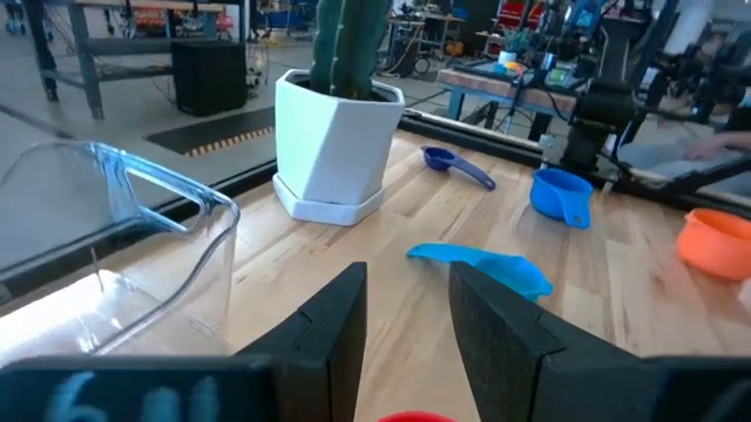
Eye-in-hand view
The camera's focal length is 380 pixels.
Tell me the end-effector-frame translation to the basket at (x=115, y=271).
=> 22.5 centimeters left, 9.3 centimeters down and 17.6 centimeters forward
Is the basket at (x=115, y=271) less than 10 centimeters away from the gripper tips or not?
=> no
